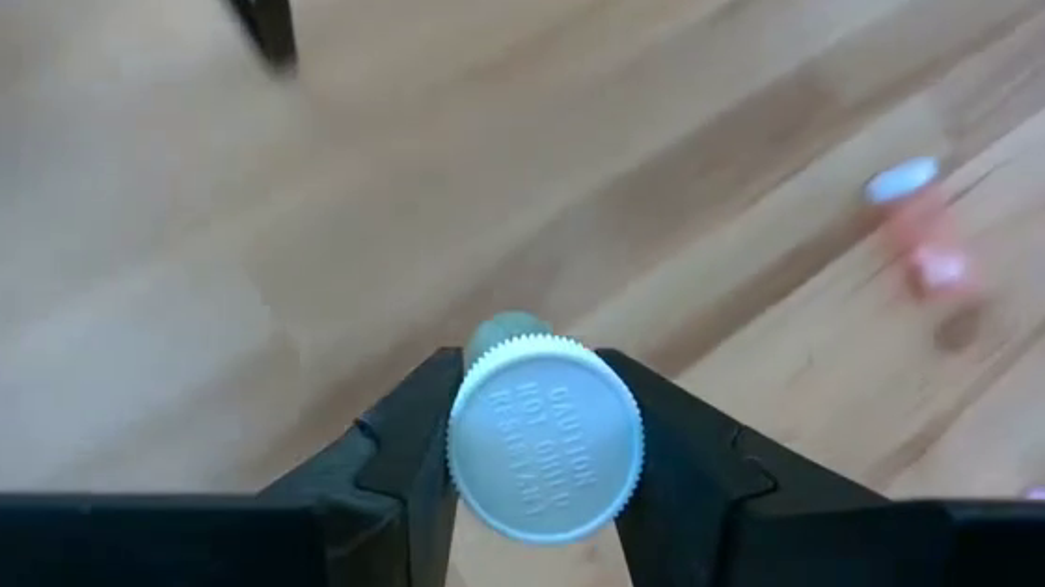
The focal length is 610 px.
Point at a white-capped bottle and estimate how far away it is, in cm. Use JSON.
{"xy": [546, 440], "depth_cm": 8.0}
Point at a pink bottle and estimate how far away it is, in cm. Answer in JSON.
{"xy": [917, 239], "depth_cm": 29.3}
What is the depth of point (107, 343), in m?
0.213
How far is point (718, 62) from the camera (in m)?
0.280
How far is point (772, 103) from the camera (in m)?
0.284
